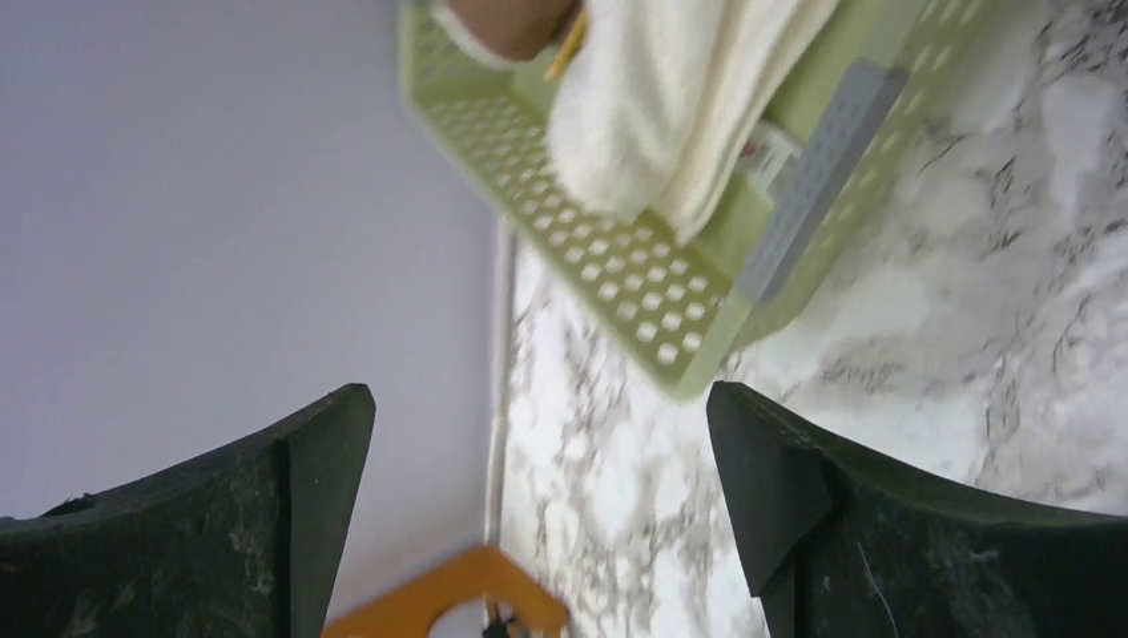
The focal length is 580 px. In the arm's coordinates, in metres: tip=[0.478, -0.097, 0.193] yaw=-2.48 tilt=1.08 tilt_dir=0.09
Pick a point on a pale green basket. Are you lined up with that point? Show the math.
Pale green basket: pixel (687, 302)
Where the gripper would land if lowered straight down: (903, 280)
Error right in the picture ~ -0.082 m
Error up in the picture ~ -0.025 m
Picture right, in the arm's axes = (cos(yaw), sin(yaw)) = (cos(-2.48), sin(-2.48)) = (-0.789, -0.614)
Picture up, in the arm's axes = (-sin(yaw), cos(yaw)) = (0.614, -0.789)
Move = error right * picture right + error up * picture up = -0.082 * (-0.789, -0.614) + (-0.025) * (0.614, -0.789) = (0.049, 0.070) m
Goal = tip + move = (0.478, -0.097) + (0.049, 0.070) = (0.527, -0.027) m
Length of the move = sqrt(0.049**2 + 0.070**2) = 0.085 m
Lined up (within 0.02 m)? 0.085 >= 0.02, so no
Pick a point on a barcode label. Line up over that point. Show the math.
Barcode label: pixel (769, 153)
Where the gripper would land if lowered straight down: (903, 280)
Error right in the picture ~ -0.069 m
Error up in the picture ~ 0.046 m
Picture right, in the arm's axes = (cos(yaw), sin(yaw)) = (cos(-2.48), sin(-2.48)) = (-0.789, -0.614)
Picture up, in the arm's axes = (-sin(yaw), cos(yaw)) = (0.614, -0.789)
Move = error right * picture right + error up * picture up = -0.069 * (-0.789, -0.614) + 0.046 * (0.614, -0.789) = (0.083, 0.006) m
Goal = tip + move = (0.478, -0.097) + (0.083, 0.006) = (0.561, -0.091) m
Length of the move = sqrt(0.083**2 + 0.006**2) = 0.083 m
Already lined up (within 0.02 m)? 0.083 >= 0.02, so no
